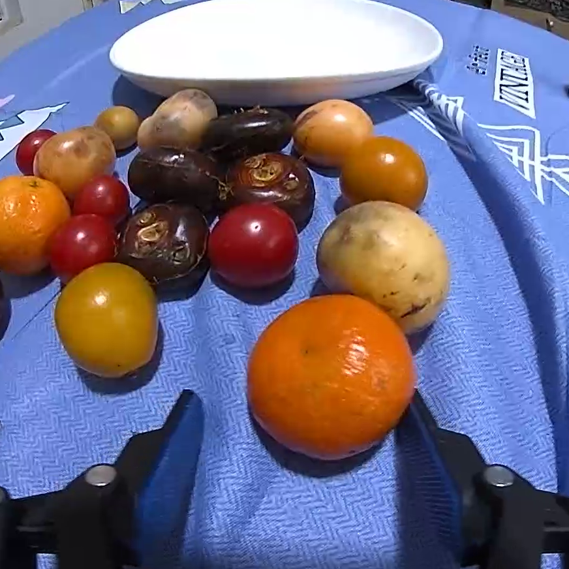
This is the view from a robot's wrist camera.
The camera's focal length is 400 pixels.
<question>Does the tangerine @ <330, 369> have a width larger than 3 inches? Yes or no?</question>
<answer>no</answer>
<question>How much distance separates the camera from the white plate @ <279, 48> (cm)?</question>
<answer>Roughly 28 centimetres from the viewpoint.</answer>
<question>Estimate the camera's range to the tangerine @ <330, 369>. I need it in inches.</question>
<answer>Depth: 4 inches.</answer>
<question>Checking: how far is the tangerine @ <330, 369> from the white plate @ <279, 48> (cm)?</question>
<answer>Around 29 centimetres, point to point.</answer>
